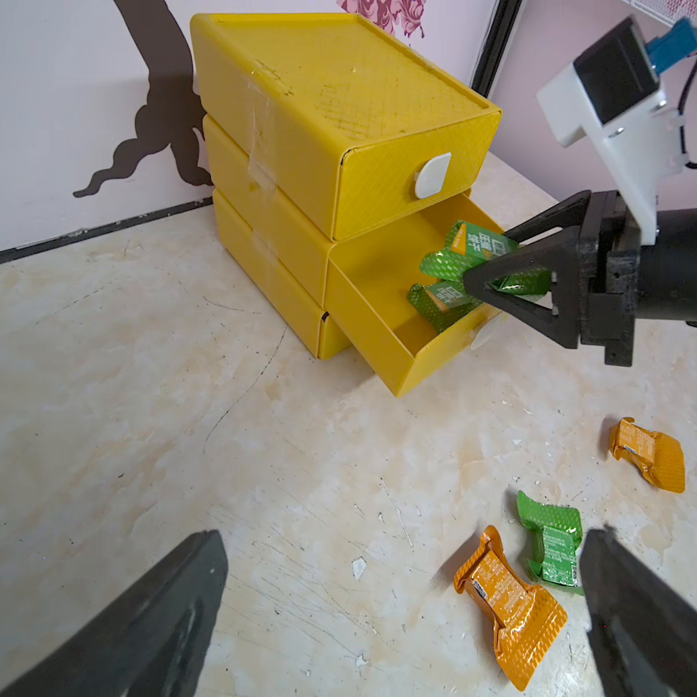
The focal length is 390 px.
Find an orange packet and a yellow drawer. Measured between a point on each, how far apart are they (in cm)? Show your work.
Orange packet: pixel (523, 608), depth ≈ 30.4 cm
Yellow drawer: pixel (313, 325), depth ≈ 37.1 cm
Offset in the image plane ≈ 27.3 cm
Depth offset = 37.1 - 30.4 = 6.7 cm
Distance = √(offset in the image plane² + depth offset²) = √(27.3² + 6.7²) = 28.1 cm
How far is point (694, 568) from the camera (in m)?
0.373
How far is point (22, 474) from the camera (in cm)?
29.6
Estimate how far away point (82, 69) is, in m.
0.392
